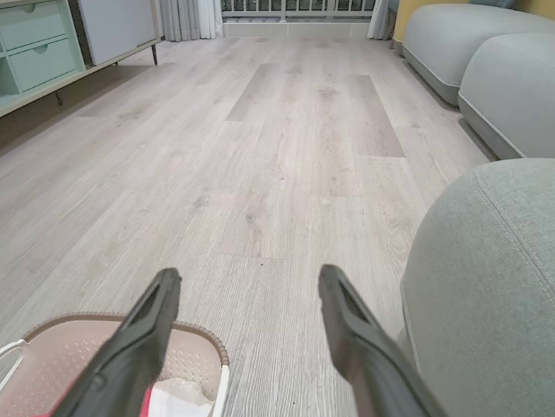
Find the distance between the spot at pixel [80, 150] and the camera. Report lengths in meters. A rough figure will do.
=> 1.39
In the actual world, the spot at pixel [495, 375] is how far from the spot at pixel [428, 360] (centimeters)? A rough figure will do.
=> 15
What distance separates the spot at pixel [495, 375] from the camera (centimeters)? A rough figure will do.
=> 31
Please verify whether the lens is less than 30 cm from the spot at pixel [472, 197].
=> no
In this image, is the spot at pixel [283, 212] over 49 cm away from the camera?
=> yes
